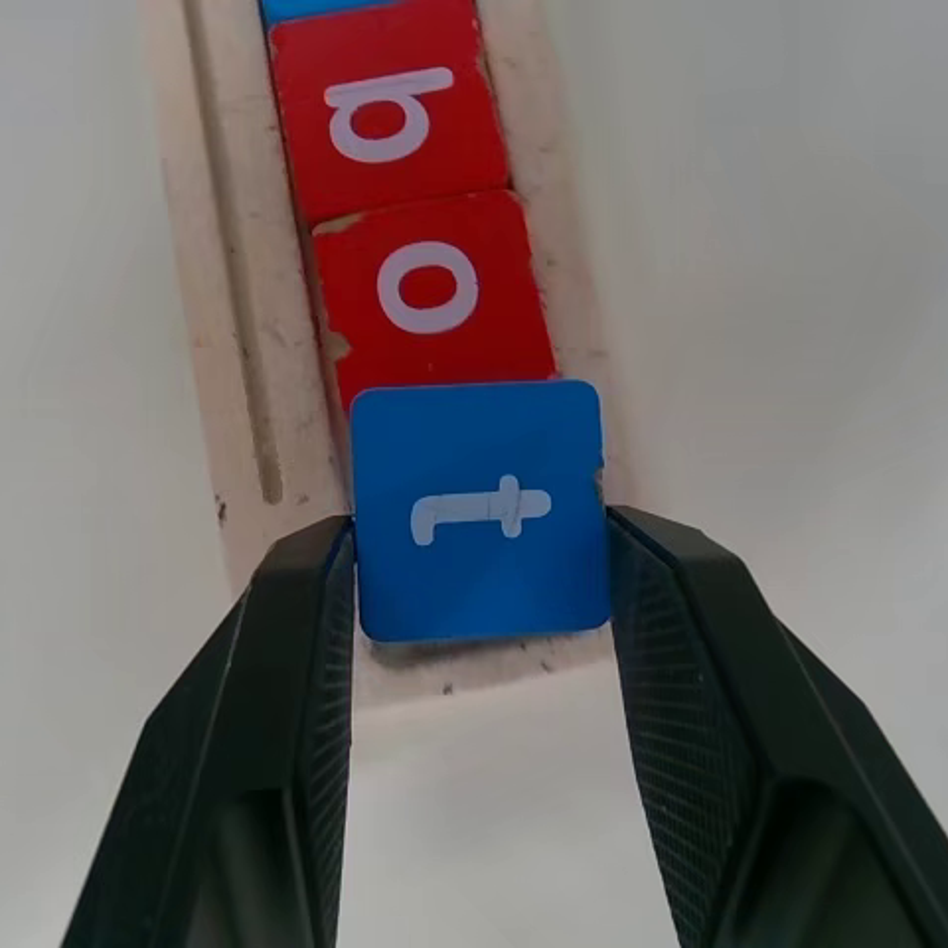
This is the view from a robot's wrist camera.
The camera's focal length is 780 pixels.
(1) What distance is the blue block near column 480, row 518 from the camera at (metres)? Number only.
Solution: 0.095
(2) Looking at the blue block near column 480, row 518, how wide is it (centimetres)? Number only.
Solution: 3.0
